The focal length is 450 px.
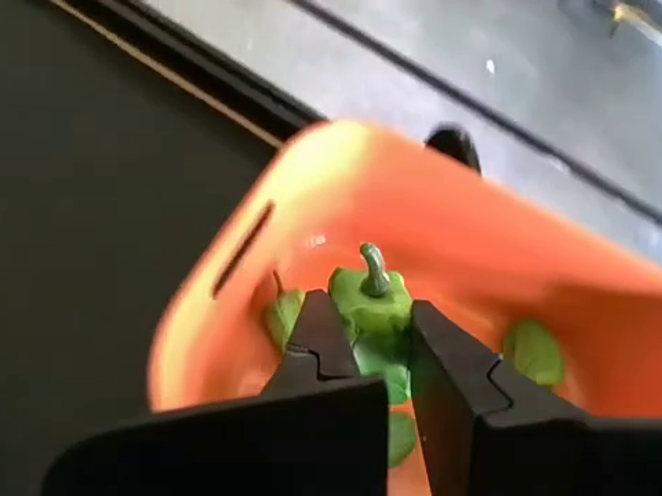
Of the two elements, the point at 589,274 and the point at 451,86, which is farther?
the point at 451,86

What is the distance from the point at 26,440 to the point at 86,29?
0.25m

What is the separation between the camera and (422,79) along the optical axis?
1704 mm

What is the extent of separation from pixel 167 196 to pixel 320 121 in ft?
0.35

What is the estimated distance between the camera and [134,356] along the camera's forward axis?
21.9 centimetres

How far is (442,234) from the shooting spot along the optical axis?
0.23 m

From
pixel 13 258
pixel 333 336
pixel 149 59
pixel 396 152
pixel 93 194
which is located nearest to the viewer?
pixel 333 336

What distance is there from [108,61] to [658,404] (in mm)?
372

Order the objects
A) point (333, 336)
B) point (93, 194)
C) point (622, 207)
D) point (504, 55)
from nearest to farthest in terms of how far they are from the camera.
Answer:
point (333, 336)
point (93, 194)
point (622, 207)
point (504, 55)

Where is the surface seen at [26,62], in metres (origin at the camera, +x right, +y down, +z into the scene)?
(-0.186, -0.114, 0.283)

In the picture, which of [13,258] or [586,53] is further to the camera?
[586,53]

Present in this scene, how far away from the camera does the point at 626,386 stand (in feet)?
0.70

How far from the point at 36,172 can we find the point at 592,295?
0.996 ft

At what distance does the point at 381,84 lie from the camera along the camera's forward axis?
162.6 centimetres

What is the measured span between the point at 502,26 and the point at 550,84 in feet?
1.23

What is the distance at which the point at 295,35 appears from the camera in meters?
1.63

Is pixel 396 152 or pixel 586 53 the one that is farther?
pixel 586 53

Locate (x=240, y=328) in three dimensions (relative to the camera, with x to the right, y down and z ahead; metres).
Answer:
(-0.043, 0.038, 0.216)

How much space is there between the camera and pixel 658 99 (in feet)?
6.68

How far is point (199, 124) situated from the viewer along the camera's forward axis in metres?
0.29

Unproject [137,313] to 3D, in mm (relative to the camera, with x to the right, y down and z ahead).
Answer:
(-96, 33, 228)

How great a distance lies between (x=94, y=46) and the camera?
0.30m

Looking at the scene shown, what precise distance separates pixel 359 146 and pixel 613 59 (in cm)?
252.7
